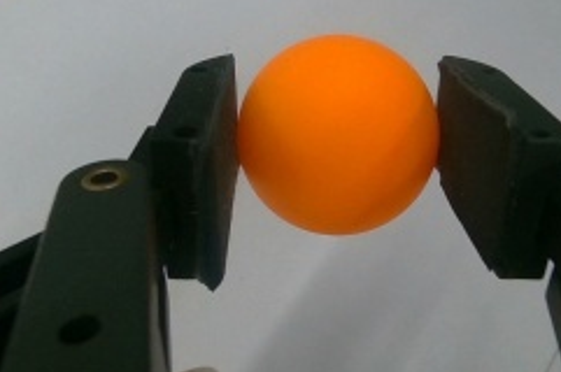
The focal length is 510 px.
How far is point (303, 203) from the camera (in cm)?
9.7
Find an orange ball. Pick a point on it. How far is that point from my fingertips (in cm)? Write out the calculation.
Where the fingertips would meet: at (326, 120), depth ≈ 10.8 cm
Orange ball: at (336, 131), depth ≈ 9.3 cm
Ahead = object depth - fingertip depth = 9.3 - 10.8 = -1.5 cm
Right of the fingertips ≈ 0.1 cm
Down from the fingertips ≈ 0.3 cm
Distance = sqrt(ahead^2 + right^2 + down^2) = sqrt((-1.5)^2 + 0.1^2 + 0.3^2) = 1.5 cm
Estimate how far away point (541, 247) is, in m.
0.086
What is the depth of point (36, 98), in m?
0.218
